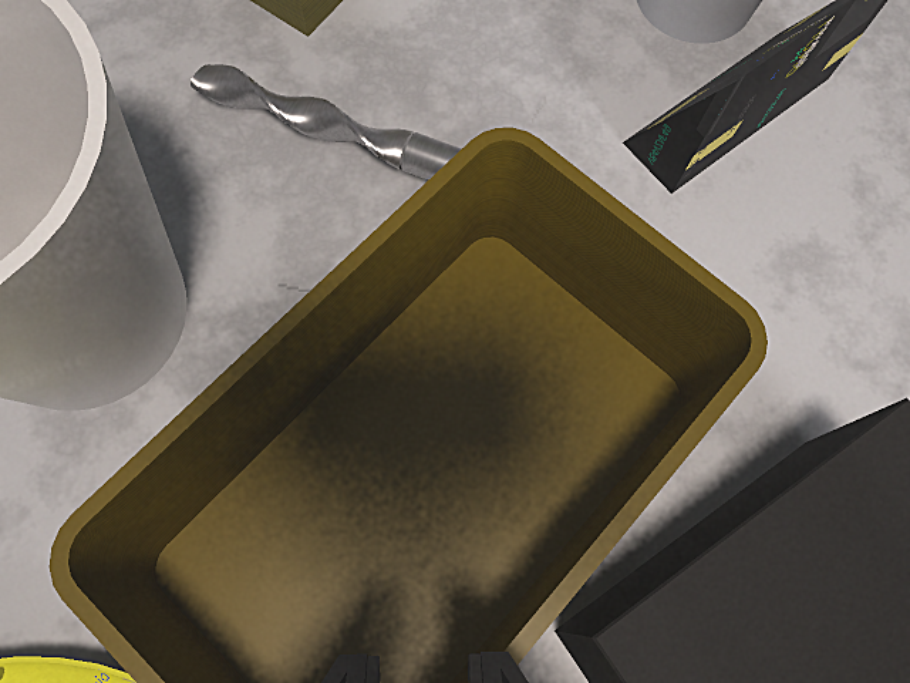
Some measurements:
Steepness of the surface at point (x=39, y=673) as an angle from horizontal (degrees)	39°
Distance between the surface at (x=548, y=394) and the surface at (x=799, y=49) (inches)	4.0 in
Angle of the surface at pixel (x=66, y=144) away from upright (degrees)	8°
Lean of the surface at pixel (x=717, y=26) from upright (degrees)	4°
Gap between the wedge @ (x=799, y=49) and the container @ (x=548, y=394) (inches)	1.6 in
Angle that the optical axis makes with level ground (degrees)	71°
